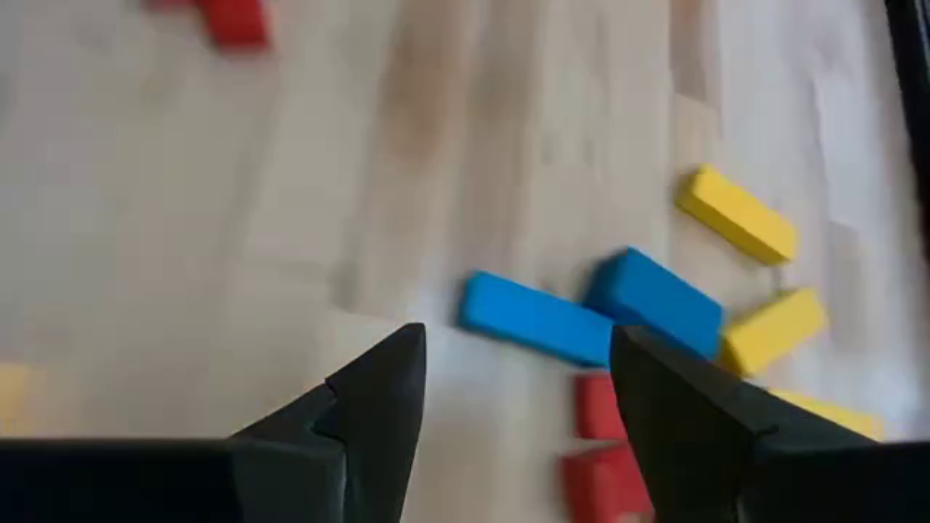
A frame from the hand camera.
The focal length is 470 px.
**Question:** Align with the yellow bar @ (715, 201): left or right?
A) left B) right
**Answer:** B) right

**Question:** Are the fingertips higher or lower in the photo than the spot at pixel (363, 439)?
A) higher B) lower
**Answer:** A) higher

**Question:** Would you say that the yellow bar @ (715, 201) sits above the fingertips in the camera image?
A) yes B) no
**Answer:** A) yes

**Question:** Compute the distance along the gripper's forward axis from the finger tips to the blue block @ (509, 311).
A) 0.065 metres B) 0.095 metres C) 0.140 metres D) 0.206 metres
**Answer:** B) 0.095 metres

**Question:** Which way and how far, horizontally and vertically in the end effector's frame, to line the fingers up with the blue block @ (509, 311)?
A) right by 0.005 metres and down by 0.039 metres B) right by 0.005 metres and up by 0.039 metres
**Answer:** A) right by 0.005 metres and down by 0.039 metres

